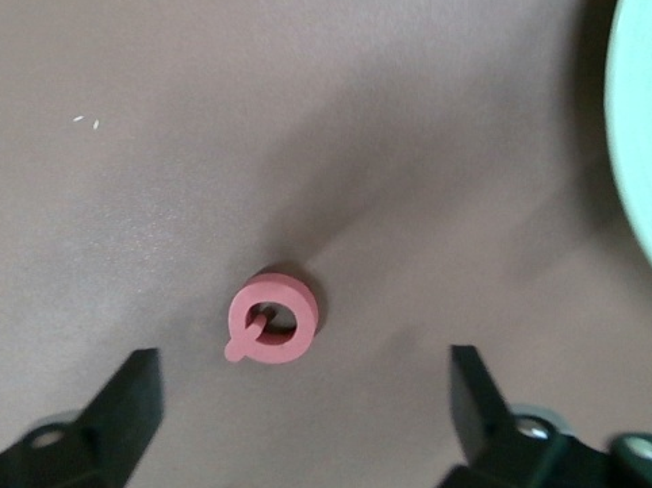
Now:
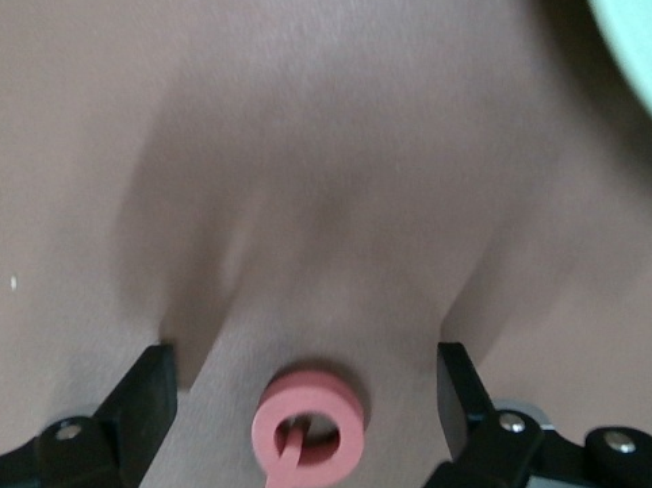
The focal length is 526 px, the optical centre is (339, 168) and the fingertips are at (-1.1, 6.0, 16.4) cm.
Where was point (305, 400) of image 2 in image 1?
[278, 295]
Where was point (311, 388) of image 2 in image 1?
[286, 288]
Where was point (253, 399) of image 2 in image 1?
[241, 280]
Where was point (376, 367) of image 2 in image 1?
[341, 290]
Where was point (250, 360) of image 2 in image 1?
[249, 251]
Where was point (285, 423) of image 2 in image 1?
[257, 306]
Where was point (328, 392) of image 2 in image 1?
[297, 295]
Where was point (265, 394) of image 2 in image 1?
[250, 280]
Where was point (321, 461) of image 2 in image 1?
[275, 343]
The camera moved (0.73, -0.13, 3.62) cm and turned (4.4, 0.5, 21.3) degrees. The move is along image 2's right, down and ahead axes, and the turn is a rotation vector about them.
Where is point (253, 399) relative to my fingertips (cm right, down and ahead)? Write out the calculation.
In image 1: (241, 280)
Lens distortion: small
Corrected for the turn = (241, 280) rotated by (-4.4, -0.5, -21.3) degrees = (290, 352)
Disparity in y = 352 − 399 = -47 px
Pixels from centre = 352 − 168 = 184 px
Depth = (focal length × move down − pixels from centre × move ahead) ÷ disparity = (526 × (-0.13) − 184 × 3.62) ÷ (-47) = (-68.38 − 666.08) ÷ (-47) = -734.46 ÷ (-47) = 15.6 cm
Right of the camera = (x − centre x) × depth ÷ focal length = (253 − 339) × 15.6 ÷ 526 = -2.6 cm
Down from the camera = (y − centre y) × depth ÷ focal length = (399 − 168) × 15.6 ÷ 526 = 6.9 cm
From the fingertips = (right, down, depth) − fingertips = (-2.6, 6.9, 15.6) − (-1.1, 6.0, 16.4) = (-1.5, 0.9, -0.8) cm
Between the fingers? yes
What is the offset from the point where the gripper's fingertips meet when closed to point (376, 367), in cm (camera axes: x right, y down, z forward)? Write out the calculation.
In image 1: (341, 290)
Lens distortion: small
Corrected for the turn = (341, 290) rotated by (-4.4, -0.5, -21.3) degrees = (389, 324)
Disparity in y = 324 − 367 = -43 px
Pixels from centre = 324 − 168 = 156 px
Depth = (focal length × move down − pixels from centre × move ahead) ÷ disparity = (526 × (-0.13) − 156 × 3.62) ÷ (-43) = (-68.38 − 564.72) ÷ (-43) = -633.1 ÷ (-43) = 14.7 cm
Right of the camera = (x − centre x) × depth ÷ focal length = (376 − 339) × 14.7 ÷ 526 = 1.0 cm
Down from the camera = (y − centre y) × depth ÷ focal length = (367 − 168) × 14.7 ÷ 526 = 5.6 cm
From the fingertips = (right, down, depth) − fingertips = (1.0, 5.6, 14.7) − (-1.1, 6.0, 16.4) = (2.1, -0.4, -1.7) cm
Between the fingers? maybe
